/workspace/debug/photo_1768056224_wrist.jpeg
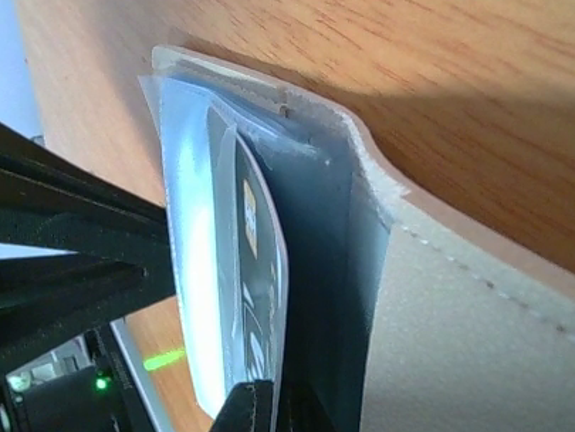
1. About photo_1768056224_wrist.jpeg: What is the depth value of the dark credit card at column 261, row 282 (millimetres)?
103 millimeters
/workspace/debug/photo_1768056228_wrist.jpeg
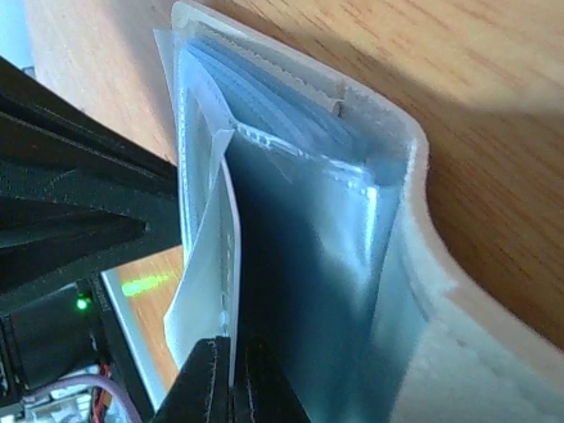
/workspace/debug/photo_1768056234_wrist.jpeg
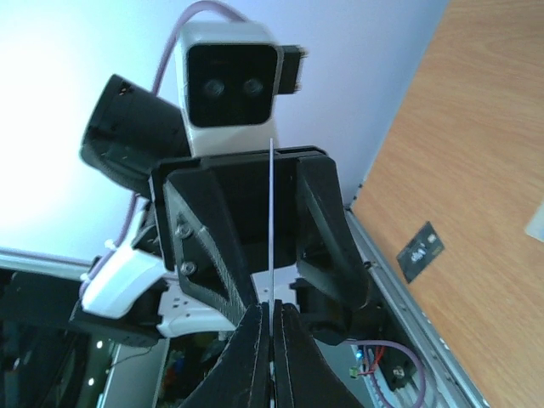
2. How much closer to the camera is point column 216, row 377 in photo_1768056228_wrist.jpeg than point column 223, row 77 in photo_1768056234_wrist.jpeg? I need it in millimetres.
73 millimeters
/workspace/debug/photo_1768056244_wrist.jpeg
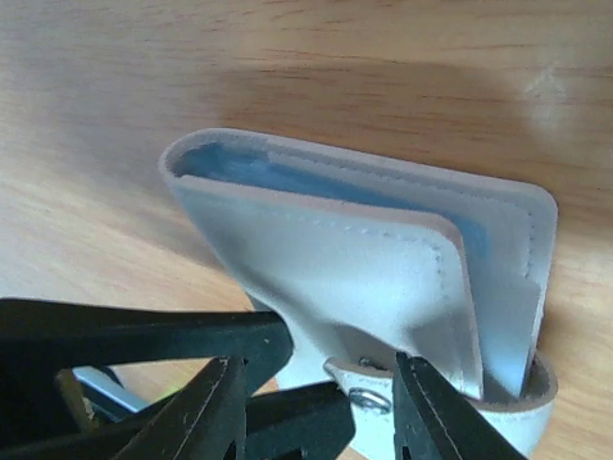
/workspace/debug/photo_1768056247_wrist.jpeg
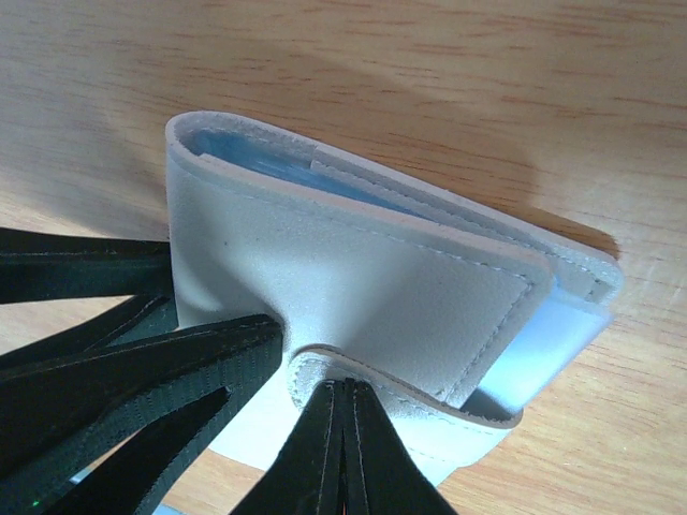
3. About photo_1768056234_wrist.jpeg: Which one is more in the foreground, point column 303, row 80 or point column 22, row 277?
point column 303, row 80
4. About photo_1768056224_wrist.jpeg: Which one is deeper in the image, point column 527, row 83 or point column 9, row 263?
point column 9, row 263
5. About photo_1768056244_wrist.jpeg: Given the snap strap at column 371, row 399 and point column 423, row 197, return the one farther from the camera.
the snap strap at column 371, row 399
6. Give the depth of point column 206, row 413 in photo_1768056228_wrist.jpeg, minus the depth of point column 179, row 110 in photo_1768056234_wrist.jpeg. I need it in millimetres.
-174 millimeters
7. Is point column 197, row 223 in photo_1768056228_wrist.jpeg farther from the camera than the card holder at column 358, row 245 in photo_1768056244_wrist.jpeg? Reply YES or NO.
YES
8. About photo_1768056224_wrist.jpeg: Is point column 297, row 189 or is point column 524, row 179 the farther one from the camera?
point column 297, row 189
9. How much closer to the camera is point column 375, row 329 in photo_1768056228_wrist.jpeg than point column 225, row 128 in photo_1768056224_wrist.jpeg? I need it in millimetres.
33 millimeters
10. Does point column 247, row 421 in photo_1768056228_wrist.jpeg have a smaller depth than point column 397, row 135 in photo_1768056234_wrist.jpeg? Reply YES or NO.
YES
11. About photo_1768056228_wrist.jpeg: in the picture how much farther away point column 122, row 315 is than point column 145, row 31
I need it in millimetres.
185 millimeters
